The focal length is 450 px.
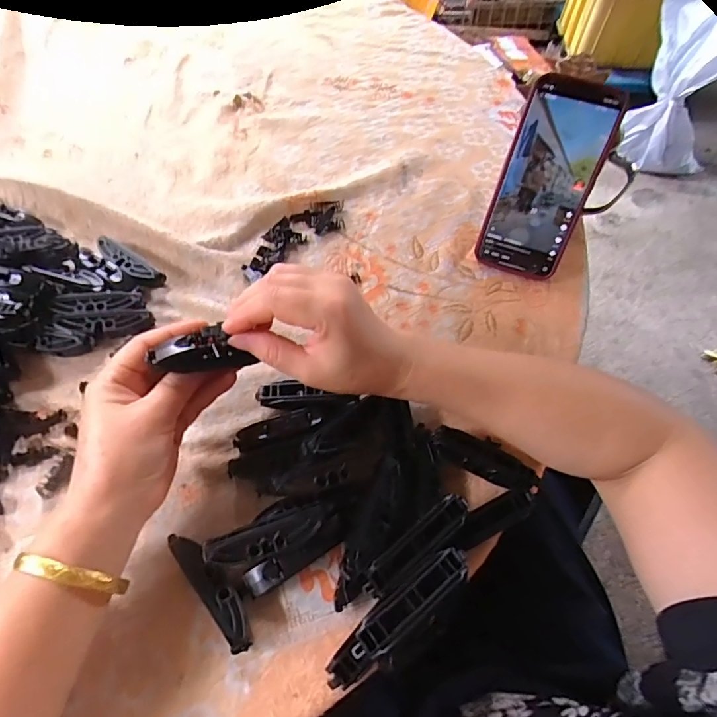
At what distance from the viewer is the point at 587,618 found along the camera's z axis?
1.579ft

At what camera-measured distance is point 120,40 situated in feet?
1.886

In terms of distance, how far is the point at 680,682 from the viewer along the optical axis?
0.233 meters

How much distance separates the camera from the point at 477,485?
329 mm

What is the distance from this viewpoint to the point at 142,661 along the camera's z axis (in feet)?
0.874

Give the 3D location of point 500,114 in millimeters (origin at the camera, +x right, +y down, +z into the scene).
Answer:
(168, -289, 531)

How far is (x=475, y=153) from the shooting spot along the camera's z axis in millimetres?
496

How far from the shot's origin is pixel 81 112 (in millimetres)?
502

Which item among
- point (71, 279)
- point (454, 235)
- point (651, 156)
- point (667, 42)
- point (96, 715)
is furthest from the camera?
point (651, 156)

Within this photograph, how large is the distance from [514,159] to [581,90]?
64mm

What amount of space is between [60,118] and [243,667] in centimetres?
56.5

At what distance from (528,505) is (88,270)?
0.395 metres

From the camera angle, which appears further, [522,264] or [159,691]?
[522,264]

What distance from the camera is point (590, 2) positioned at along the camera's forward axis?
3.756 feet

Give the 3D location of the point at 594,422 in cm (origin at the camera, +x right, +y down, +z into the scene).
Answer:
(16.9, 4.6, 32.0)

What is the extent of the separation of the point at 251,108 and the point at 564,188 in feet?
1.185

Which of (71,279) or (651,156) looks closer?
(71,279)

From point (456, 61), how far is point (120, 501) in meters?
0.620

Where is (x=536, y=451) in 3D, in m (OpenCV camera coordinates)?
(0.133, 0.069, 0.336)

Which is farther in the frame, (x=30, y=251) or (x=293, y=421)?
(x=30, y=251)

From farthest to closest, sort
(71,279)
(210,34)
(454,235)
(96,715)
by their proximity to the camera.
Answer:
(210,34) → (454,235) → (71,279) → (96,715)

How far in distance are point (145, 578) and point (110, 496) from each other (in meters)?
0.081

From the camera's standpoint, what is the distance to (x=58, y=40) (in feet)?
1.857
